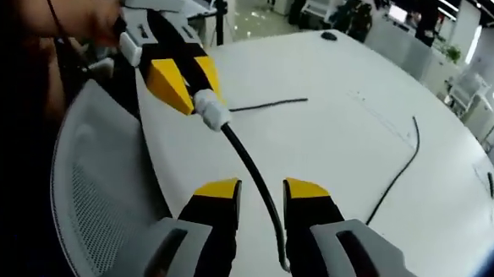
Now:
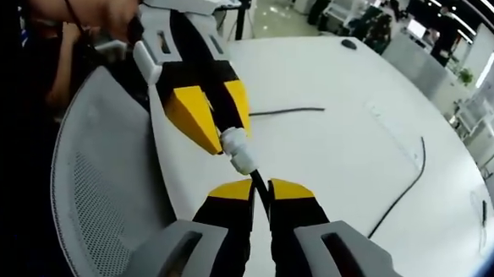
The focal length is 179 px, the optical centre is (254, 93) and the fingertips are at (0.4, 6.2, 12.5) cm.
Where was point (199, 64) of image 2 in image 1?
[172, 45]
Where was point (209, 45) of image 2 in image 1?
[180, 32]
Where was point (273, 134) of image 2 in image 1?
[260, 126]
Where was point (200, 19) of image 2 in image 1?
[172, 14]
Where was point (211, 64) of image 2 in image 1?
[183, 45]
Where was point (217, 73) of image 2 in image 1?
[189, 51]
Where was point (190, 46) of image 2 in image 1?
[164, 33]
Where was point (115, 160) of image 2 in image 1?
[110, 164]
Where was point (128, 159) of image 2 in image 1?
[123, 163]
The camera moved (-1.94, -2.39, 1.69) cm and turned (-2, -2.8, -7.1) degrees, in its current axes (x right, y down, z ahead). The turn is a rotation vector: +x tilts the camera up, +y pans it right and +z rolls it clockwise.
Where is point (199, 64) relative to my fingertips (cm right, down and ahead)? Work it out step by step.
In image 1: (172, 45)
Lens distortion: too large to triangulate
Depth by eye: about 13.5 cm
Right of the camera: about -4.4 cm
Down from the camera: about -2.3 cm
Offset = (right, down, depth) - fingertips = (-4.4, -2.3, 13.5) - (0.4, 6.2, 12.5) = (-4.8, -8.5, 1.0) cm
Between the fingers? no
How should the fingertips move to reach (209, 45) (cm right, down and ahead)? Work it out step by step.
In image 1: (180, 32)
Lens distortion: too large to triangulate
Depth by eye: about 13.9 cm
Right of the camera: about -3.7 cm
Down from the camera: about -3.9 cm
Offset = (right, down, depth) - fingertips = (-3.7, -3.9, 13.9) - (0.4, 6.2, 12.5) = (-4.1, -10.1, 1.4) cm
Between the fingers? no
